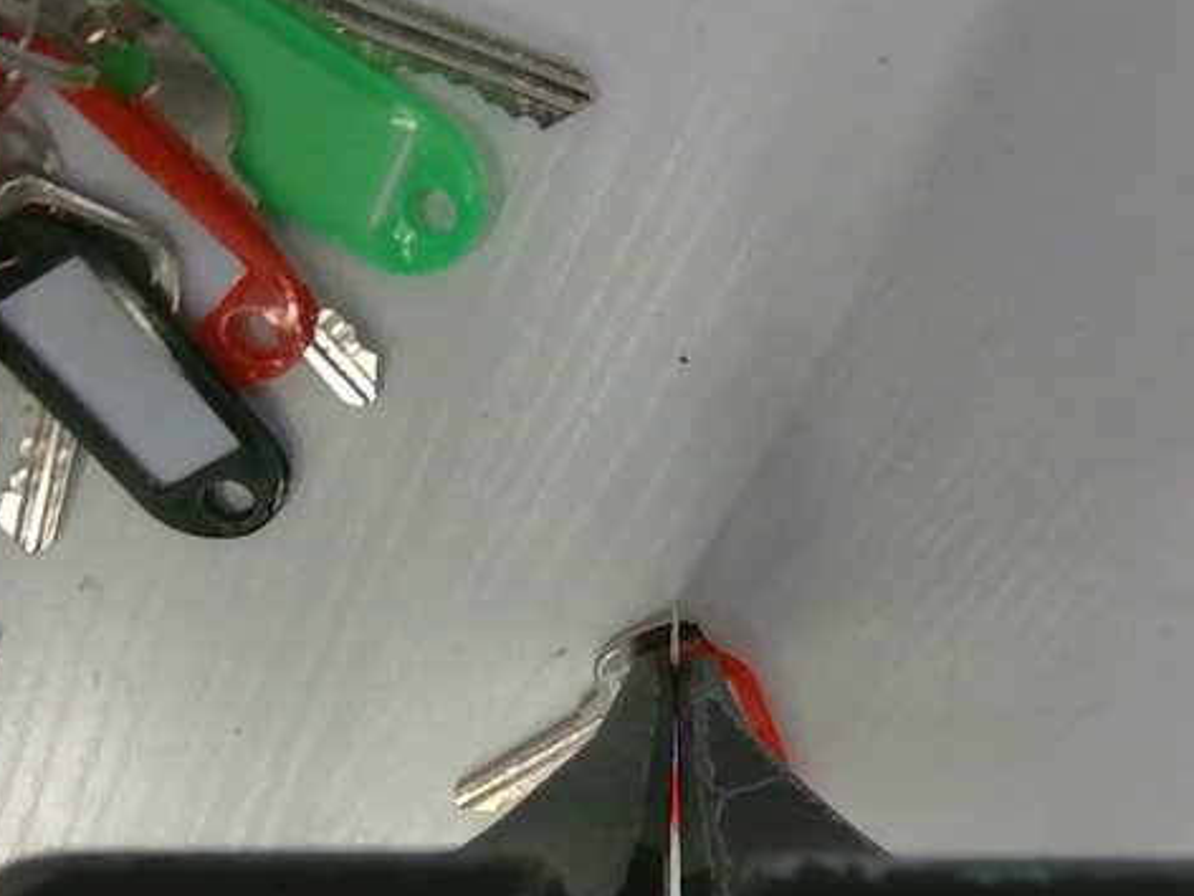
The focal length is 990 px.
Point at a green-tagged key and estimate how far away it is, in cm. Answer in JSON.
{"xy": [345, 153], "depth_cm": 12.0}
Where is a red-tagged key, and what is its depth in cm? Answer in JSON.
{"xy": [249, 307], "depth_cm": 12.7}
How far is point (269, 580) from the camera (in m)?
0.15
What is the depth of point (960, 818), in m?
0.18
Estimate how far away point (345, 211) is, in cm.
12.3
